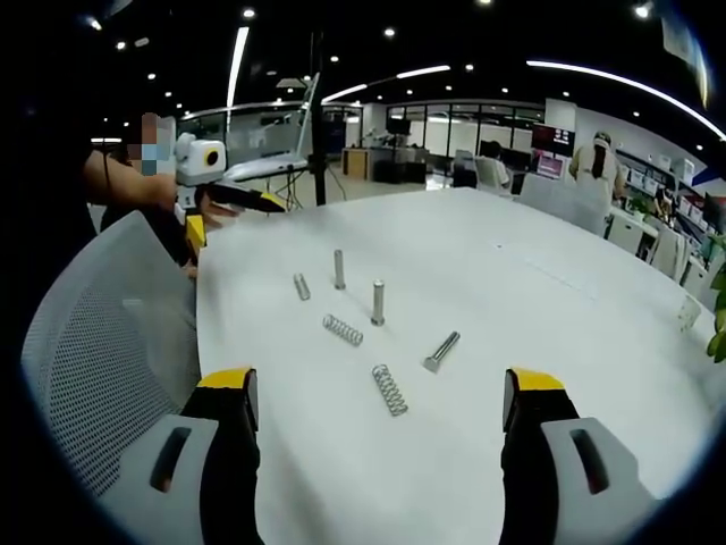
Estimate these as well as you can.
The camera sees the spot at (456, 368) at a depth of 225 mm.
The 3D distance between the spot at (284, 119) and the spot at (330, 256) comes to 5459 mm.
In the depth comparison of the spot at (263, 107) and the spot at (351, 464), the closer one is the spot at (351, 464).
